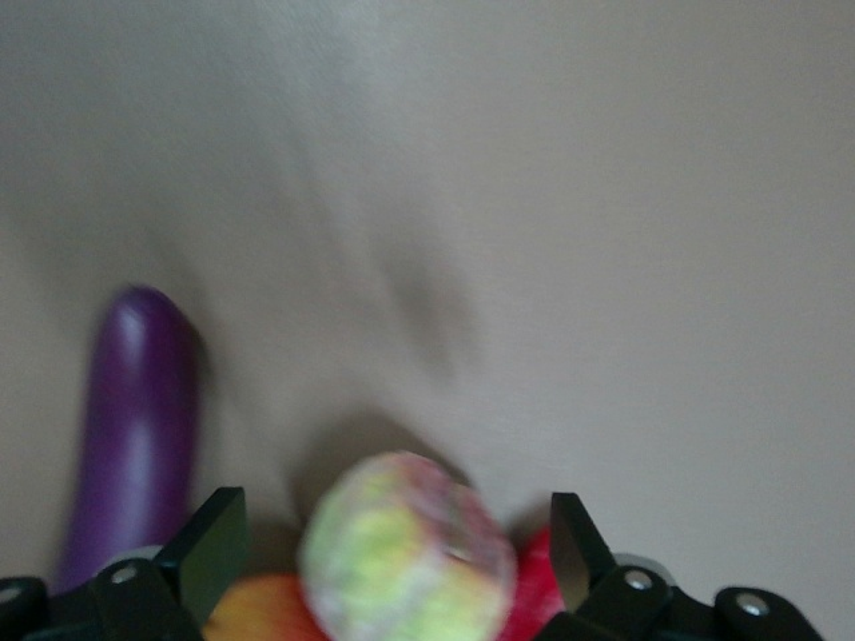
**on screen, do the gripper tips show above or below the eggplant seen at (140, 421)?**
below

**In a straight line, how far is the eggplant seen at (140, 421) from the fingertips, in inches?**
3.5 inches

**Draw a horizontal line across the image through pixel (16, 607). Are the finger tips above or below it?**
above

